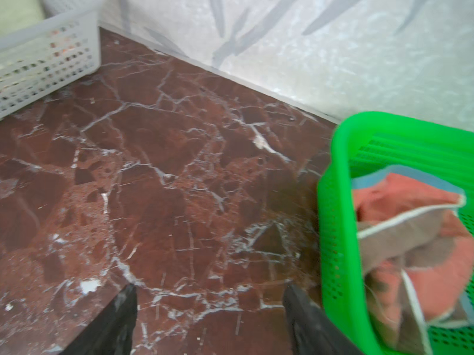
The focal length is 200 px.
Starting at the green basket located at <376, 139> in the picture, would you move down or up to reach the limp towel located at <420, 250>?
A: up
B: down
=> B: down
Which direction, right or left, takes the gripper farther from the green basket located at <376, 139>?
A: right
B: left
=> B: left
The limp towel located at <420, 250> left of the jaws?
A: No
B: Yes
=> A: No
